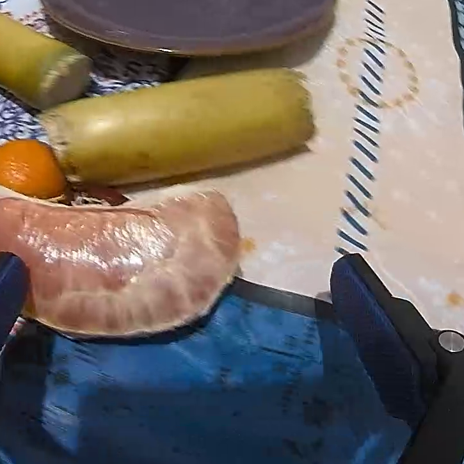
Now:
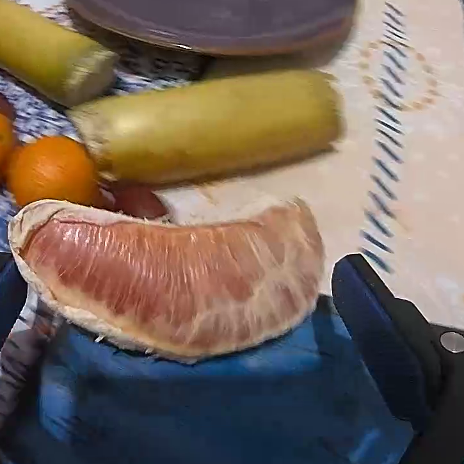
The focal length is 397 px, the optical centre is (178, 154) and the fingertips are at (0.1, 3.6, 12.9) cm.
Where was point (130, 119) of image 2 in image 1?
[92, 120]
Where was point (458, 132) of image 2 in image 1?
[441, 129]
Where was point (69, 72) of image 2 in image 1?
[42, 76]
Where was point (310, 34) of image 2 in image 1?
[287, 33]
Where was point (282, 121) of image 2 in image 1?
[250, 121]
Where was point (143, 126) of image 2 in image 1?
[103, 127]
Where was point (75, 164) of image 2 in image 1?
[42, 165]
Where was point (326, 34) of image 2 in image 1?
[304, 33]
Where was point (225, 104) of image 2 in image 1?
[189, 105]
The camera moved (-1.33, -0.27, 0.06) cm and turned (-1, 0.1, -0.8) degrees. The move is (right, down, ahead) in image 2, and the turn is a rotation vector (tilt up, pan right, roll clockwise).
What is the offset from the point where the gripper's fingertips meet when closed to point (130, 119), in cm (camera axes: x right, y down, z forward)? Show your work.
Same point in image 1: (92, 120)
Lens distortion: small
Corrected for the turn = (92, 120) rotated by (1, -0.1, 0.8) degrees = (92, 112)
Disparity in x = 92 - 130 = -38 px
Pixels from centre = 92 - 178 = -86 px
Depth = (focal length · move right - pixels from centre · move ahead) / disparity = (397 · (-1.33) - (-86) · 0.06) / (-38) = (-528.01 - (-5.16)) / (-38) = -522.85 / (-38) = 13.8 cm
Right of the camera = (x - centre x) · depth / focal length = (130 - 178) · 13.8 / 397 = -1.7 cm
Down from the camera = (y - centre y) · depth / focal length = (119 - 154) · 13.8 / 397 = -1.2 cm
Offset = (right, down, depth) - fingertips = (-1.7, -1.2, 13.8) - (0.1, 3.6, 12.9) = (-1.8, -4.8, 0.9) cm
Is that point where the fingertips would close? no
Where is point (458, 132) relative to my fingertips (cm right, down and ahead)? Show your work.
Same point in image 1: (441, 129)
Lens distortion: too large to triangulate
Depth by eye ≈ 18.1 cm
Right of the camera ≈ 15.7 cm
Down from the camera ≈ -1.2 cm
Offset = (right, down, depth) - fingertips = (15.7, -1.2, 18.1) - (0.1, 3.6, 12.9) = (15.6, -4.8, 5.2) cm
Is that point where the fingertips would close? no
